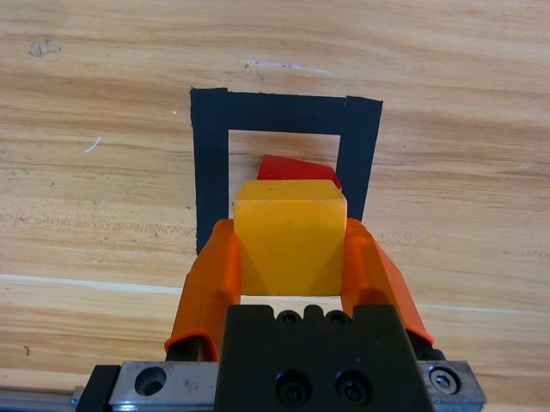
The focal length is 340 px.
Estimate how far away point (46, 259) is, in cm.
22.5
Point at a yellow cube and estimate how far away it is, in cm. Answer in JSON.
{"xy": [290, 237], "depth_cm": 12.1}
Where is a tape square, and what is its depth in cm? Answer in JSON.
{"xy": [209, 171], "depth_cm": 19.7}
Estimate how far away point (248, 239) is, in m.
0.121
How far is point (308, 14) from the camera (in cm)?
16.3
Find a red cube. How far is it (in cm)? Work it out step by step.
Pixel: (296, 167)
Endpoints: (259, 166), (337, 177)
Size in the image = √((337 − 259)² + (177 − 166)²) = 79 px
Real size ≈ 4.2 cm
Depth = focal length × real size / size in the image = 340 × 4.2 / 79 = 18.1 cm
